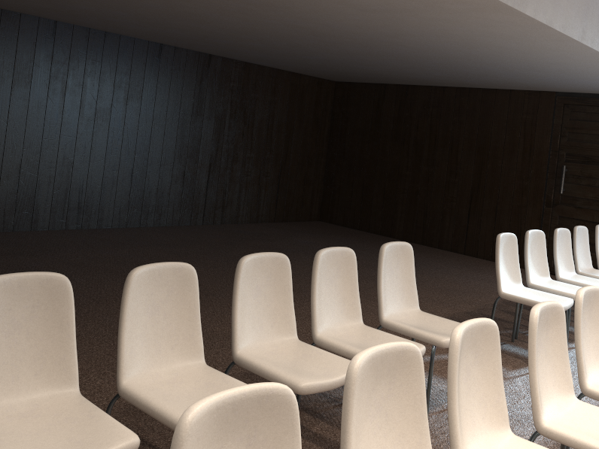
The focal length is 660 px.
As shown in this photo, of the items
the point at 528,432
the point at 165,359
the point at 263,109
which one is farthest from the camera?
the point at 263,109

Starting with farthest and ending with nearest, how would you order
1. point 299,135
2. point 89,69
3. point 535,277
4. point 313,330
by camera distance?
point 299,135 > point 89,69 > point 535,277 > point 313,330

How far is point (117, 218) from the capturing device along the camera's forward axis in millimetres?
8584

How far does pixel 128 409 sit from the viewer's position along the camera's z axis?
3.54 meters

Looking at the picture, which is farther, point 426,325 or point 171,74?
point 171,74

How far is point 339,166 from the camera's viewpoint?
446 inches

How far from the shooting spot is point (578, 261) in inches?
263

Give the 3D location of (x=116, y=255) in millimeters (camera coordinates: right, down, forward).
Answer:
(-1915, 311, 7022)

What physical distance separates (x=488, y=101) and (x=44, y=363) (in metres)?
8.20

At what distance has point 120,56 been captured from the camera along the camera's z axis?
8.11 meters

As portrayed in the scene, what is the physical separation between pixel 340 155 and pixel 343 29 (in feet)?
18.4

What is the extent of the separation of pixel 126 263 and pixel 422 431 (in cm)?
500

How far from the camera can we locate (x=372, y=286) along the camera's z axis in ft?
23.1

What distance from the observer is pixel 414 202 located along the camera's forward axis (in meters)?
10.3

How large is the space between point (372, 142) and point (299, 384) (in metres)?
8.30

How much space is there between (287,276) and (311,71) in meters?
7.16

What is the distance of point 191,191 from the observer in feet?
30.8

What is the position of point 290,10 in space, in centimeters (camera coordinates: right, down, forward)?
(-7, -169, 505)

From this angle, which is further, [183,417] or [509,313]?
[509,313]

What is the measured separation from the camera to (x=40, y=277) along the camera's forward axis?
7.94 feet

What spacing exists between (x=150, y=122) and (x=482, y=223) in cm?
490

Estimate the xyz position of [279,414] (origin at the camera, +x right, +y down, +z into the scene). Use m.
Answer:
(-0.05, 0.45, 1.69)

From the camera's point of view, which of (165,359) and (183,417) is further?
(165,359)
